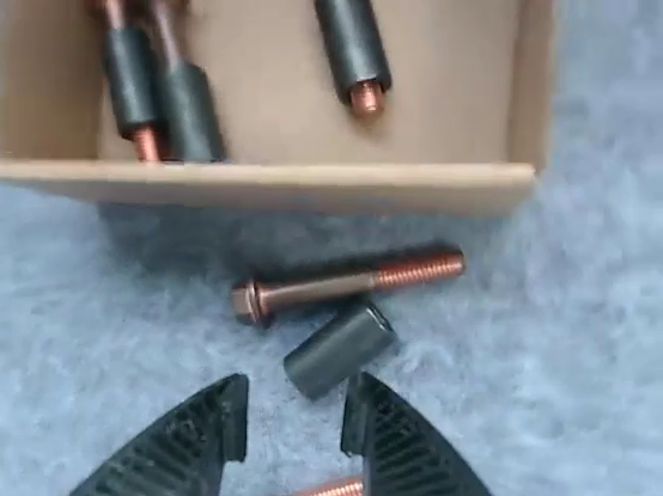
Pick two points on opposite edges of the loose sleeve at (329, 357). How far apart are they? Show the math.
True span ≈ 3.5 cm
Edge pixels: (295, 387), (381, 314)
Span in the image = √((381 - 295)² + (387 - 314)²) = 113 px
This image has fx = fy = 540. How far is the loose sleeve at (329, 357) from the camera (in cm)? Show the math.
Depth = focal length · true span / span in the image = 540 · 3.5 / 113 = 16.7 cm
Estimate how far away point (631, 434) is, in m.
0.159
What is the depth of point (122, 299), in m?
0.204
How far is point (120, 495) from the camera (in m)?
0.085
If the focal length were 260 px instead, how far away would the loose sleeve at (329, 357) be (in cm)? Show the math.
Depth = focal length · true span / span in the image = 260 · 3.5 / 113 = 8.1 cm
